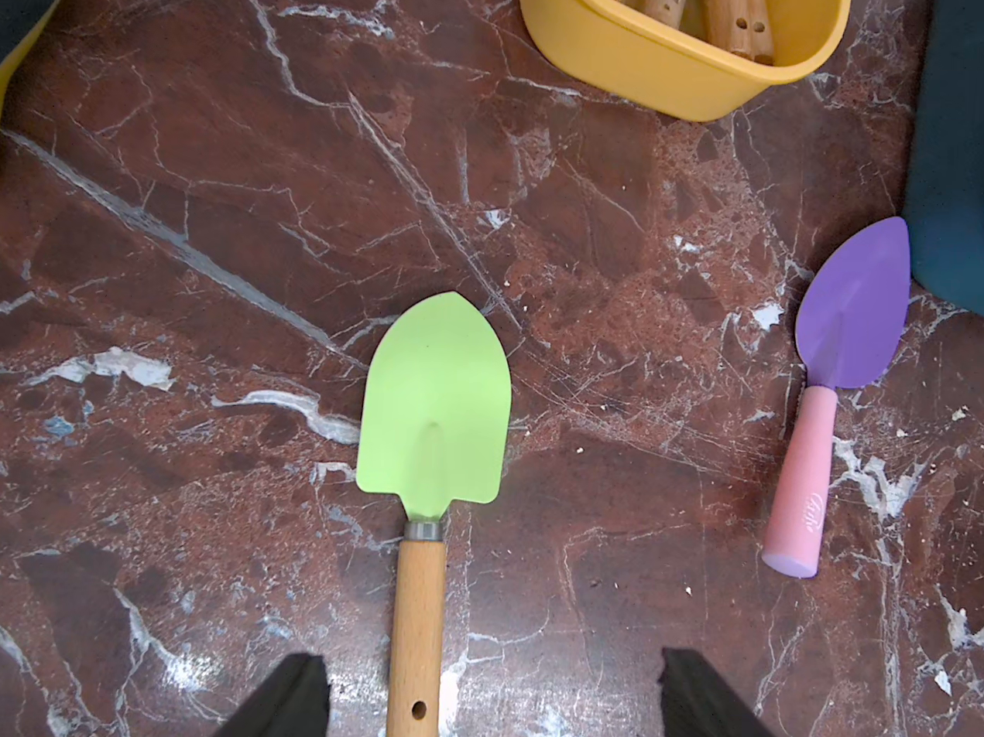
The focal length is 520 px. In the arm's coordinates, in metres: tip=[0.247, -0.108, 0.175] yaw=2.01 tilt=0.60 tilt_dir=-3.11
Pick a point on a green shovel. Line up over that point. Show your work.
Green shovel: pixel (432, 421)
Spot straight below the gripper: (405, 524)
Offset right in the picture ≈ 0.013 m
Offset up in the picture ≈ 0.045 m
Picture right, in the arm's axes = (cos(yaw), sin(yaw)) = (cos(2.01), sin(2.01)) = (-0.425, 0.905)
Picture up, in the arm's axes = (-sin(yaw), cos(yaw)) = (-0.905, -0.425)
Move = offset right × picture right + offset up × picture up = 0.013 × (-0.425, 0.905) + 0.045 × (-0.905, -0.425) = (-0.046, -0.007) m
Target = tip + move = (0.247, -0.108) + (-0.046, -0.007) = (0.201, -0.115) m
Distance to move = √((-0.046)² + (-0.007)²) = 0.047 m
Lined up before moving (within 0.02 m)? 0.047 ≥ 0.02, so no
